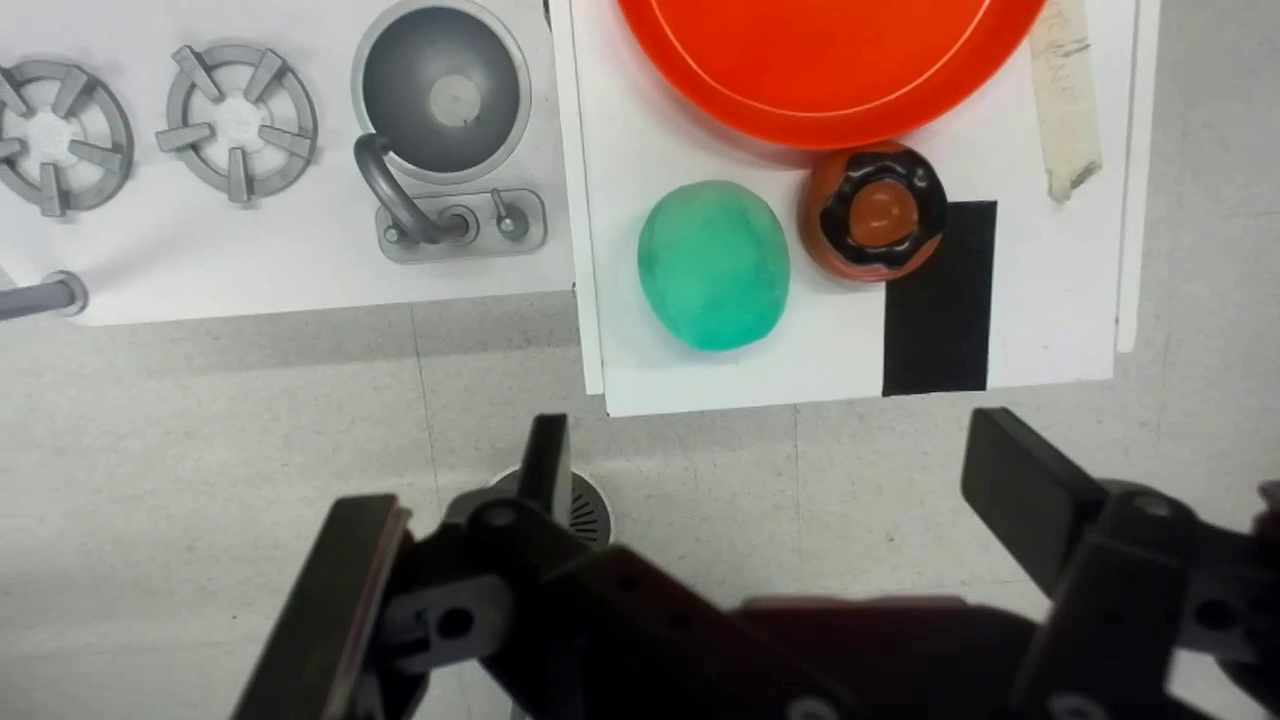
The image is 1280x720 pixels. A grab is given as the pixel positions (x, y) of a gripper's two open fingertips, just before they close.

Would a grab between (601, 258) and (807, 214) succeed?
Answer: Yes

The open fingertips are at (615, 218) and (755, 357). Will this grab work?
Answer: Yes

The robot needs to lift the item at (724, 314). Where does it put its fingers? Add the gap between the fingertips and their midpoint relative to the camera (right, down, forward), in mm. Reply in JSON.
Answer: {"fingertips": [[644, 338], [781, 184]], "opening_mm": 86, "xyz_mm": [31, -41, 308]}

